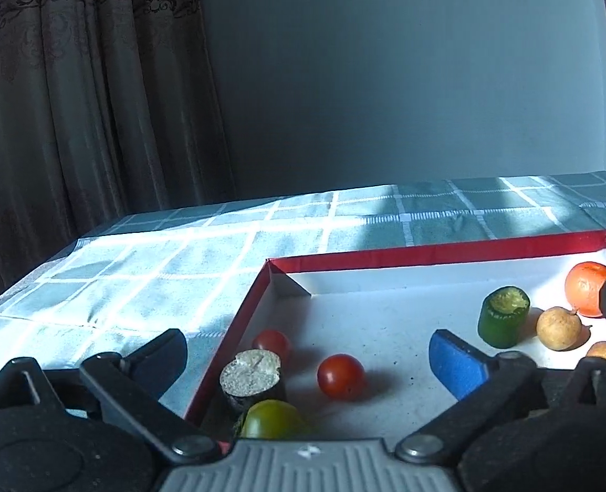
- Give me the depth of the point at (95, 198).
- It's 81.0 centimetres away.
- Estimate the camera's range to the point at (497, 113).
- Somewhere near 94.8 centimetres.
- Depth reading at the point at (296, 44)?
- Around 109.2 centimetres.
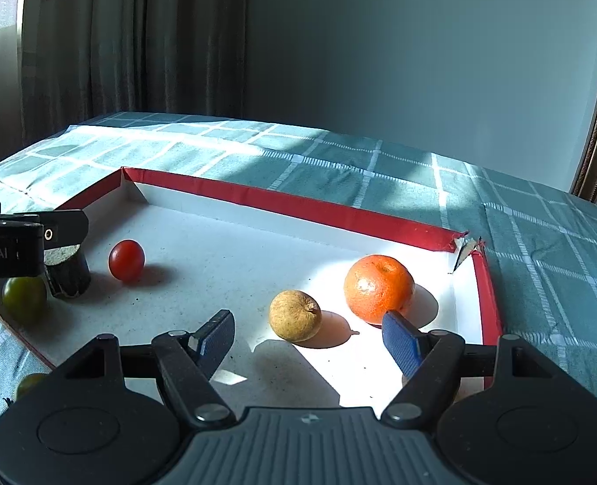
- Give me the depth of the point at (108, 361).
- It's 7.0 centimetres away.
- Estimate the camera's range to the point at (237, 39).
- Somewhere near 108.9 centimetres.
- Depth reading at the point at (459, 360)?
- Around 7.7 centimetres.
